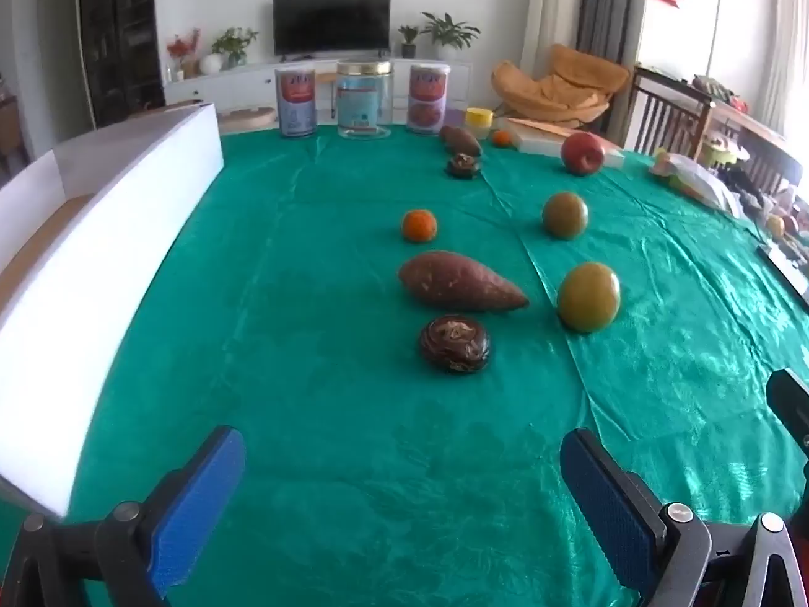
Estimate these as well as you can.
Q: A robot reported the dark wrinkled fruit at column 455, row 343 as the more distant object compared with the red apple at column 582, row 152. Was that report accurate?
A: No
Q: If we want the brown sweet potato at column 458, row 281 and the red apple at column 582, row 152 less likely to touch, which way should the red apple at column 582, row 152 be nudged sideways in the picture, left or right?
A: Right
Q: In a re-render with exponential distance fog, which would show weaker contrast, the brown sweet potato at column 458, row 281 or the red apple at column 582, row 152?
A: The red apple
Q: Rotate the picture 90 degrees anticlockwise: which edge, top or bottom, is the long white box at column 96, row 258 now closer to?
A: Bottom
Q: To find the brown sweet potato at column 458, row 281 in the image after spotting the red apple at column 582, row 152, should I look left or right?
A: Left
